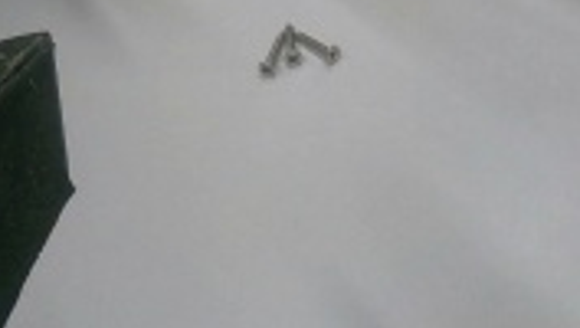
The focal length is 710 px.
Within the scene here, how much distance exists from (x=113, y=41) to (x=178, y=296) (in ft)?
0.450

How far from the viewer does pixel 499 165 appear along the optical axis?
0.216 m

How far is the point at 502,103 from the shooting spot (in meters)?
0.231

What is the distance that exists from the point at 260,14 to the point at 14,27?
125mm

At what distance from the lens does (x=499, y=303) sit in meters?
0.189

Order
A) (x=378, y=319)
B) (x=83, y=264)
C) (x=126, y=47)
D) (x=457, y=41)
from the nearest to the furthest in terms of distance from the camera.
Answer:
(x=378, y=319) → (x=83, y=264) → (x=457, y=41) → (x=126, y=47)

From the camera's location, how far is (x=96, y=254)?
0.760 ft

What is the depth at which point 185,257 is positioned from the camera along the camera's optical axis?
0.730 feet

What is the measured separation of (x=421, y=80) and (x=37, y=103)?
174mm

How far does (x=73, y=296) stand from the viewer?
22.4 cm

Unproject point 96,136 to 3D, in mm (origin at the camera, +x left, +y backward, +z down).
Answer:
(73, -268, -11)

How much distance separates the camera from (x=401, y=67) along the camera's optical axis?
9.94 inches

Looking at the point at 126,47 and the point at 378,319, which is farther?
the point at 126,47

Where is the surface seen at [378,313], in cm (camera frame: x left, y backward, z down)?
(-2.4, -19.6, 3.9)

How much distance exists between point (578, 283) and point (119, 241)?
137 millimetres

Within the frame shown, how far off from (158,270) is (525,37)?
14.7cm

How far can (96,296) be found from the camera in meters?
0.222

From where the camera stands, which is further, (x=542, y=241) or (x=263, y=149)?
(x=263, y=149)

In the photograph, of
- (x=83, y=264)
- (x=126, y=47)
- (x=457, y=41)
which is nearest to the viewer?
(x=83, y=264)

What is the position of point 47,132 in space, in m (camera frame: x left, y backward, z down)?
(0.033, -0.096, -0.004)

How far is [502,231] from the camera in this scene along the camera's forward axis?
20.1cm

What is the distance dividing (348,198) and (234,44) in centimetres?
9.4
